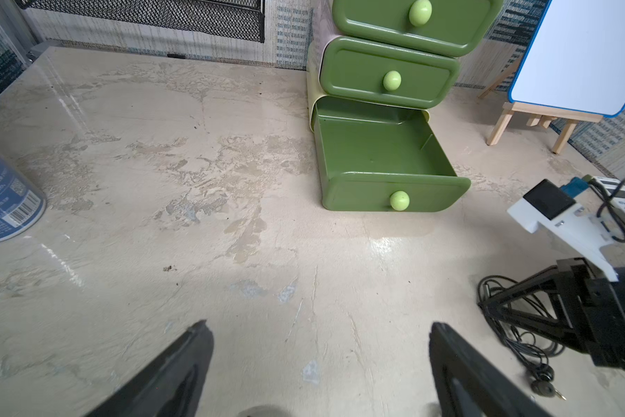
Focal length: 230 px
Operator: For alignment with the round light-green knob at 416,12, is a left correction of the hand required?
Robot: no
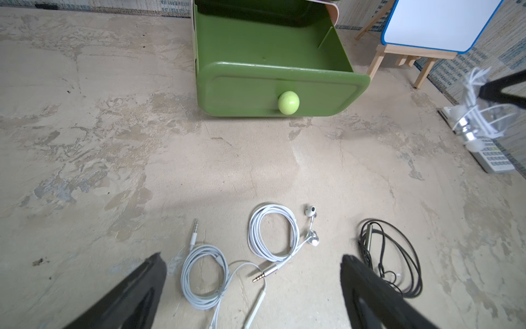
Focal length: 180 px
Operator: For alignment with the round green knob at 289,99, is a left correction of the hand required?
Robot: no
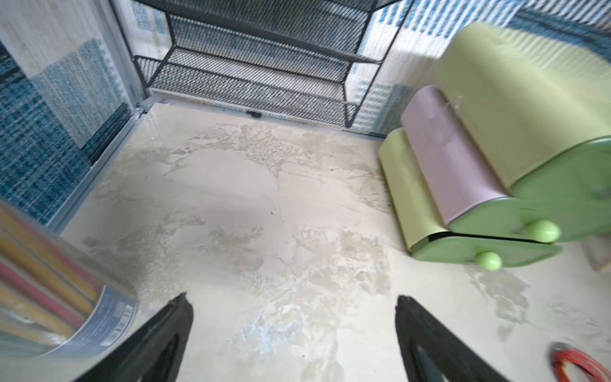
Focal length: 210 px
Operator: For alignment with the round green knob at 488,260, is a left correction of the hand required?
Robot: no
